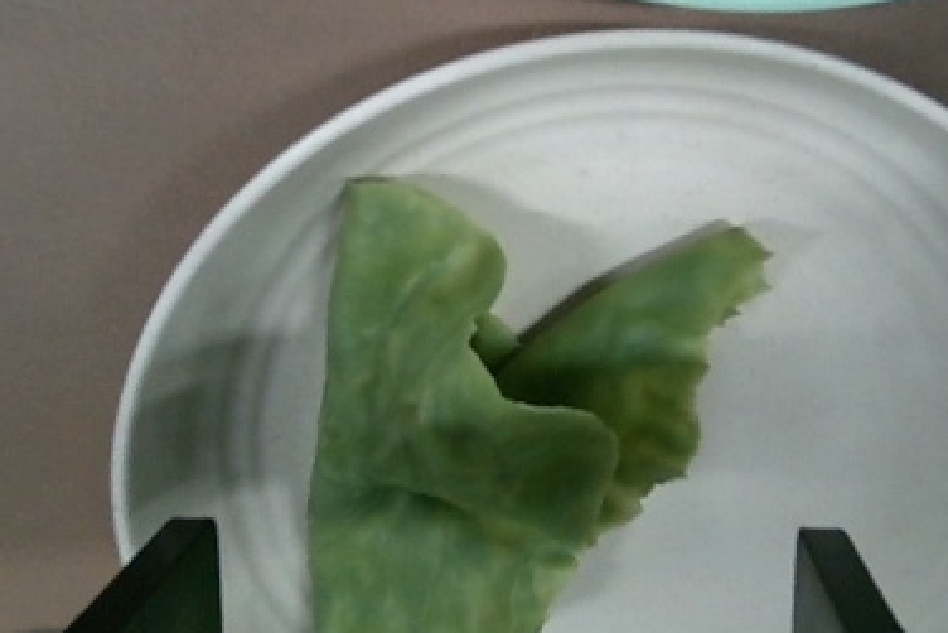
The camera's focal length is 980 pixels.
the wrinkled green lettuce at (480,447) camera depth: 0.163 metres
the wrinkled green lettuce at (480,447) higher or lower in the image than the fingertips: higher
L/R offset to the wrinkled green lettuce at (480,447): left by 0.005 metres
